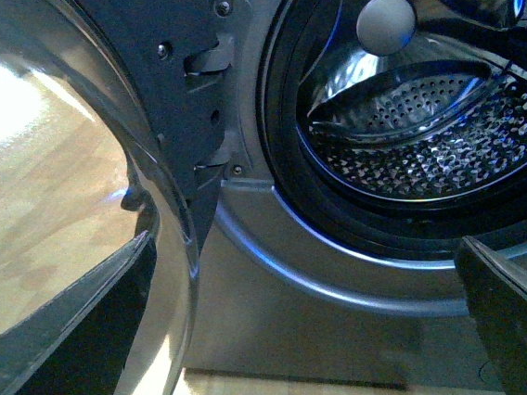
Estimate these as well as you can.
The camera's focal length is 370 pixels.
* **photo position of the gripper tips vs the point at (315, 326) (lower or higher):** higher
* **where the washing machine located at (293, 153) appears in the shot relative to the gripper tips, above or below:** above
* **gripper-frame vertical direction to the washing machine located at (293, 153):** down
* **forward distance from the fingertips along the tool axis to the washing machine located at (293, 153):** 0.25 metres
